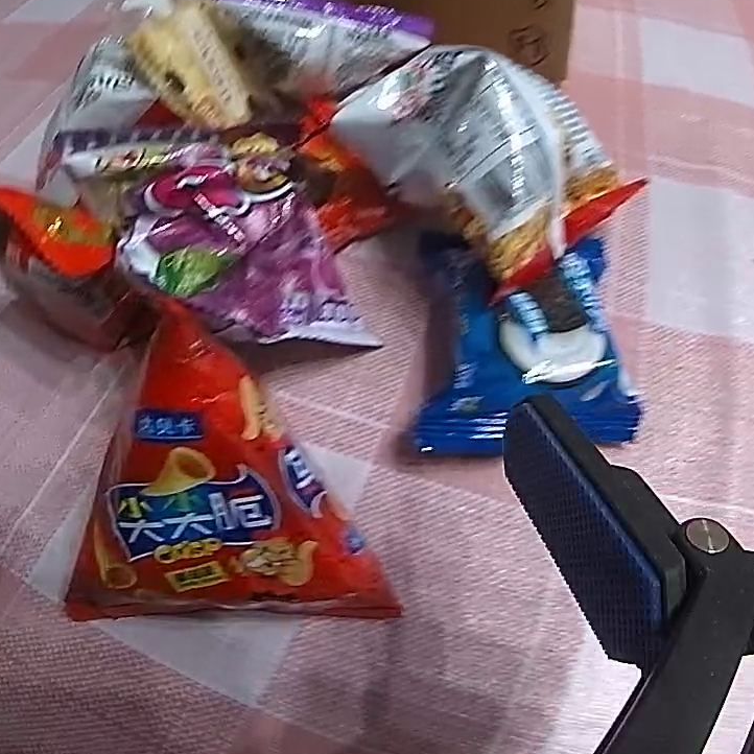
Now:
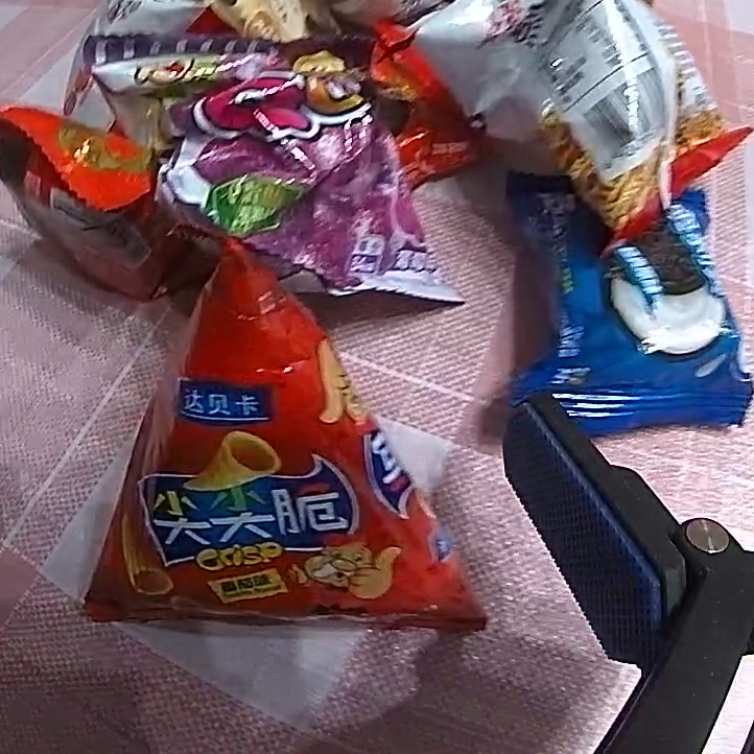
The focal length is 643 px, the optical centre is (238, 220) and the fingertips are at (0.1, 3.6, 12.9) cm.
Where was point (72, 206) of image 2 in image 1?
[47, 273]
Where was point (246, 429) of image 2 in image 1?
[186, 445]
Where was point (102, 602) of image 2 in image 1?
[80, 601]
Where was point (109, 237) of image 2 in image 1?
[77, 298]
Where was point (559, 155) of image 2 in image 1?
[455, 218]
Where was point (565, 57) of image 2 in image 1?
[460, 135]
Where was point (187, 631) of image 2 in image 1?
[151, 625]
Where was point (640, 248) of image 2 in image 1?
[532, 293]
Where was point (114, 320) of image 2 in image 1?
[84, 367]
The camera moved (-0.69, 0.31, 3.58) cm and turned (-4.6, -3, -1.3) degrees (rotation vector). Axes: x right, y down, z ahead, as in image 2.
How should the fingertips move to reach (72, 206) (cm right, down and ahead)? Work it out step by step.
Same point in image 1: (47, 273)
Lens distortion: too large to triangulate
Depth by eye ≈ 16.7 cm
Right of the camera = (x - centre x) × depth / focal length = (72 - 238) × 16.7 / 643 = -4.3 cm
Down from the camera = (y - centre y) × depth / focal length = (206 - 220) × 16.7 / 643 = -0.4 cm
Offset = (right, down, depth) - fingertips = (-4.3, -0.4, 16.7) - (0.1, 3.6, 12.9) = (-4.4, -4.0, 3.8) cm
If I closed now, would that point be between the fingertips? no
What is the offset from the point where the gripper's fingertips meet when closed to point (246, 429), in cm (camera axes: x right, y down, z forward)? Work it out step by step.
Same point in image 1: (186, 445)
Lens distortion: too large to triangulate
Depth by eye ≈ 10.9 cm
Right of the camera ≈ 0.1 cm
Down from the camera ≈ 3.7 cm
Offset = (right, down, depth) - fingertips = (0.1, 3.7, 10.9) - (0.1, 3.6, 12.9) = (0.0, 0.1, -2.0) cm
If I closed now, would that point be between the fingertips? yes
